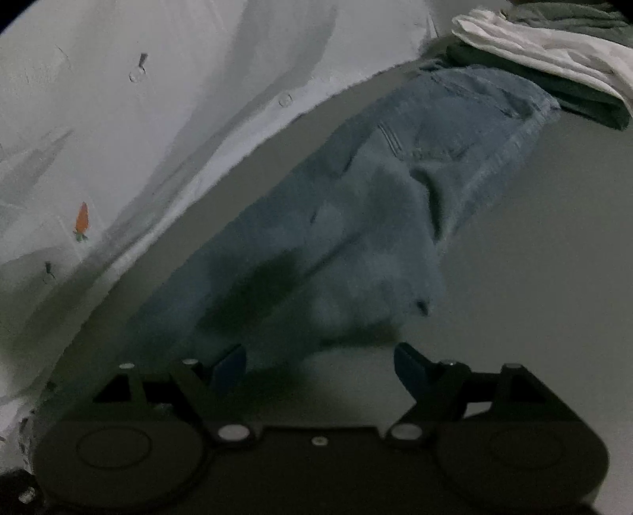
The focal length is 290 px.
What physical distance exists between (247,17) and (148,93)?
202 millimetres

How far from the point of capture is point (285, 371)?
0.230m

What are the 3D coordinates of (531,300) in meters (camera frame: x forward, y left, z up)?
(0.172, -0.151, -0.024)

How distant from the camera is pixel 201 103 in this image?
0.401 meters

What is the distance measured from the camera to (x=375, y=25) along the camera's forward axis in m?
0.453

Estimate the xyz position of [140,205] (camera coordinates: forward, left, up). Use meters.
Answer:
(0.442, 0.313, 0.108)

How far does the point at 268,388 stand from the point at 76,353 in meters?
0.501

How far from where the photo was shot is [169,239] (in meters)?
0.468

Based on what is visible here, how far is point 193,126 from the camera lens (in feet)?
1.374

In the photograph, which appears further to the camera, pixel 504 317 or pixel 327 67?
pixel 327 67

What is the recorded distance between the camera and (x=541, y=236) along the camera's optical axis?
7.53 inches

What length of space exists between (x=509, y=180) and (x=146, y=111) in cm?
49.5

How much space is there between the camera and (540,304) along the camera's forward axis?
16.7cm

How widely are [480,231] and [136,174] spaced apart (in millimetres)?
491

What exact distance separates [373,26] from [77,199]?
0.648 metres

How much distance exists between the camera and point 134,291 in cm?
43.3

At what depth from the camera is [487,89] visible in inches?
10.49

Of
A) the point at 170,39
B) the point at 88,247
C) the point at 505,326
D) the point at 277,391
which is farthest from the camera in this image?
the point at 88,247

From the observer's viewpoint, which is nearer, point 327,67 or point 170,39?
point 170,39

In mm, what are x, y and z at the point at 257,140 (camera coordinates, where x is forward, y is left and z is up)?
(507, 115, 233)

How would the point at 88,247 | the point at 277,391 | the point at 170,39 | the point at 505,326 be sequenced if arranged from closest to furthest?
the point at 505,326 < the point at 277,391 < the point at 170,39 < the point at 88,247

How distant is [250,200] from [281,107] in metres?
0.221

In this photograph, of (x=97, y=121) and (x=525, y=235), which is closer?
(x=525, y=235)
